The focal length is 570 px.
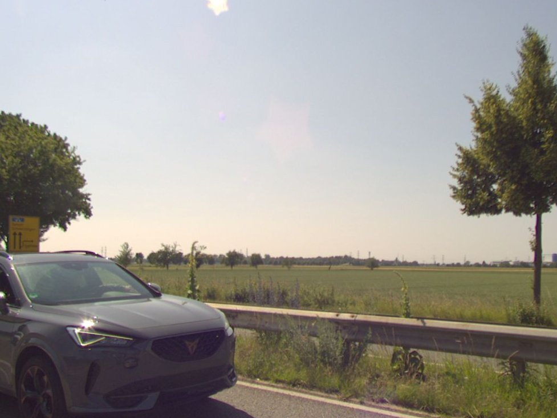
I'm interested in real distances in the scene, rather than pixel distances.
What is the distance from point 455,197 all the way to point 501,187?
204 centimetres

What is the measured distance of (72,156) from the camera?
4067 centimetres

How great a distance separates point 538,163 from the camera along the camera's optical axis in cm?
1779

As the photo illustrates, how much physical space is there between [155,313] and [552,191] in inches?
678

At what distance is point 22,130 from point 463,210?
34.9m

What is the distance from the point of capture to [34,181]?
39085 mm

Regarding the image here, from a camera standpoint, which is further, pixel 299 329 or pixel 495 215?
pixel 495 215

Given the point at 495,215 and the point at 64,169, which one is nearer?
the point at 495,215

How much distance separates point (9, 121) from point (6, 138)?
312 centimetres

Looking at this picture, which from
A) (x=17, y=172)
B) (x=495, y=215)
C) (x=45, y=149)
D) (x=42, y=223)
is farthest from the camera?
(x=42, y=223)

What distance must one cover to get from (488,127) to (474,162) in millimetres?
1759

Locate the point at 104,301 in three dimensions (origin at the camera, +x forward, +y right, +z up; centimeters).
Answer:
(524, -163, -84)

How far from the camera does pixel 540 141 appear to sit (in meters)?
19.0

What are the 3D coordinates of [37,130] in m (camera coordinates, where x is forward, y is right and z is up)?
(44.61, -18.88, 5.94)

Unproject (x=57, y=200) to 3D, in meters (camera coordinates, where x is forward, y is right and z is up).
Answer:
(39.92, -15.65, 0.56)

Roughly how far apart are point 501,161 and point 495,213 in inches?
72.1

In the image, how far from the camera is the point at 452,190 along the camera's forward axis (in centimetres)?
2153

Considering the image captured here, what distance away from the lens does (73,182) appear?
40.9m

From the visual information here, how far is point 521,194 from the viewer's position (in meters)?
18.4

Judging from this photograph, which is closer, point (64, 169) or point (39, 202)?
point (64, 169)

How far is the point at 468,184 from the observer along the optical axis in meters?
21.1

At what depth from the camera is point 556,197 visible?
18452 mm

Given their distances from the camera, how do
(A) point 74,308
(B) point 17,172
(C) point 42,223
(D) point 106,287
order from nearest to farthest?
(A) point 74,308 < (D) point 106,287 < (B) point 17,172 < (C) point 42,223
